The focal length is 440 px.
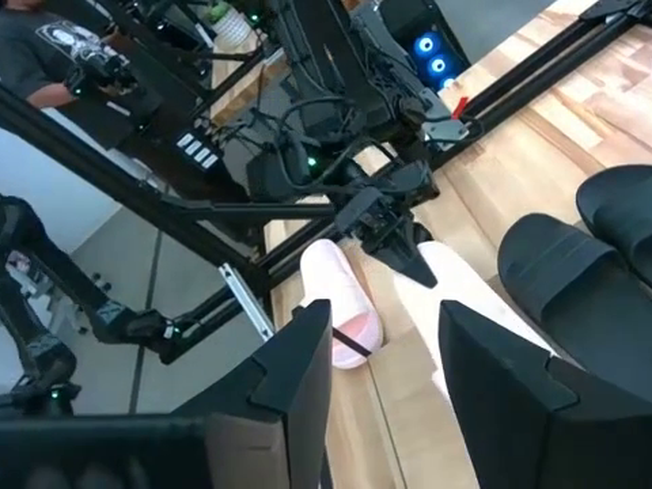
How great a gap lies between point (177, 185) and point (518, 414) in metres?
1.940

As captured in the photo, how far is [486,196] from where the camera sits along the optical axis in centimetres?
61.6

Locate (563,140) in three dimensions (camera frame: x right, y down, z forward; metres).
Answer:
(0.325, -0.143, 0.582)

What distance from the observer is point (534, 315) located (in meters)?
0.392

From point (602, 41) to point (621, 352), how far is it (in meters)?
0.510

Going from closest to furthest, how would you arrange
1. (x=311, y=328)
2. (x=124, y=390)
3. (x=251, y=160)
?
(x=311, y=328), (x=251, y=160), (x=124, y=390)

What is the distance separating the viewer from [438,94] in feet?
2.644

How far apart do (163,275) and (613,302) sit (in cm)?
308.9

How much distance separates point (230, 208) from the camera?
702 mm

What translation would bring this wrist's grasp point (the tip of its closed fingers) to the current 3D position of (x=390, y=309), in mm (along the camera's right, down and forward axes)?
(74, 73, 511)

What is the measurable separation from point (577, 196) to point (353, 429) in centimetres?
37.7

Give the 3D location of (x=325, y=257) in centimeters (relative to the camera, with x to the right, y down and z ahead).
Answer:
(0.0, 2.0, 71.5)

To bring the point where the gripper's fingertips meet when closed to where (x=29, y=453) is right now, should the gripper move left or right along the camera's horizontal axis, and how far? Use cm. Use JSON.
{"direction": "left", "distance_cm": 4.1}

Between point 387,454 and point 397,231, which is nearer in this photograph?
point 397,231

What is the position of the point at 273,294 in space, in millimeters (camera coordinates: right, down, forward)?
(-94, 90, 813)

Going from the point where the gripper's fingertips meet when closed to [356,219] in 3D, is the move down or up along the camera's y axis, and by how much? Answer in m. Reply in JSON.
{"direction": "up", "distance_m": 0.042}

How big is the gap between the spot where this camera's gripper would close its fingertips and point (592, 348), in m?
0.323

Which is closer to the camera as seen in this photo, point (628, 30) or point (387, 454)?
point (387, 454)

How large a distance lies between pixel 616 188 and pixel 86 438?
47.9 cm

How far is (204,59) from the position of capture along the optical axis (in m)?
1.857

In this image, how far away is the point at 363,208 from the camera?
16.83 inches

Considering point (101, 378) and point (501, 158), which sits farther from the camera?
point (101, 378)

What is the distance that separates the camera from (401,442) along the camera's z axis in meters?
0.489

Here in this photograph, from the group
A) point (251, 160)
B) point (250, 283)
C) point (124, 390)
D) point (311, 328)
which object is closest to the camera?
point (311, 328)

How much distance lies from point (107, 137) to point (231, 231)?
1.282m

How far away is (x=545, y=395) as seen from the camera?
6.1cm

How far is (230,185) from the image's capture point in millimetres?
1952
